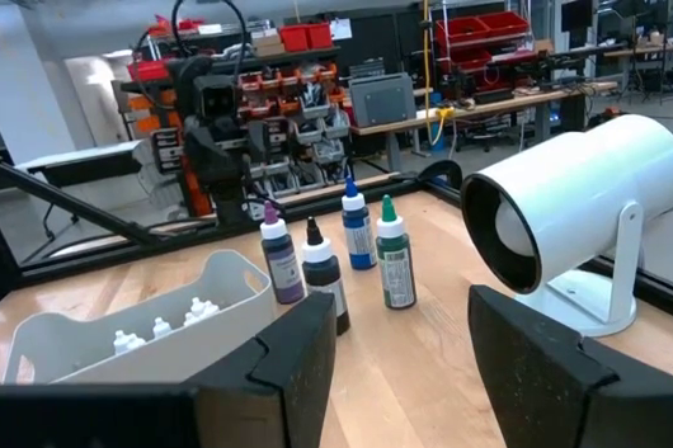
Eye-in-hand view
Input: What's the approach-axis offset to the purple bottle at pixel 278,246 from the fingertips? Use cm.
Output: 32.6 centimetres
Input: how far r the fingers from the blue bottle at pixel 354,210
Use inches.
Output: 15.7 inches
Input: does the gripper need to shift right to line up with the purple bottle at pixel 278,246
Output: no
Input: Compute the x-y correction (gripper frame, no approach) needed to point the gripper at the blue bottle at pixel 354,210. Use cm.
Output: 2.4 centimetres to the left; 10.0 centimetres down
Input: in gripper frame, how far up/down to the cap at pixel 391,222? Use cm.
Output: 8.1 centimetres down
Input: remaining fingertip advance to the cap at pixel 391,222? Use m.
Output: 0.288 metres
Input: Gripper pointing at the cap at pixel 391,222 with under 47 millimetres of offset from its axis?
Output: no
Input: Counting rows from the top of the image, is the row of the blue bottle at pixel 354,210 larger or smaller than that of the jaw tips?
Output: smaller
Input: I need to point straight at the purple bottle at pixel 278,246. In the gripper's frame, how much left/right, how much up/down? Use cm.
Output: 10.7 centimetres to the left; 12.3 centimetres down
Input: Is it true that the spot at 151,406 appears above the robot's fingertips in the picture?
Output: no
